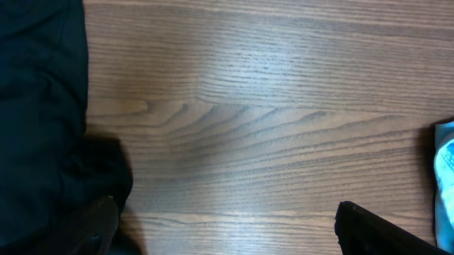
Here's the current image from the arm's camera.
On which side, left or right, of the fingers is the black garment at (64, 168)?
left
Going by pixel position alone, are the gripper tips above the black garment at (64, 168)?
no
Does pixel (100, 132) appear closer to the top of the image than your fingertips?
yes
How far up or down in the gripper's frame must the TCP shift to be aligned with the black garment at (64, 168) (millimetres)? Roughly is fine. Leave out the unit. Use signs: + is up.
-49
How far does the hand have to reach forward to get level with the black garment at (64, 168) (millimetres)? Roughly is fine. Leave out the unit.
94
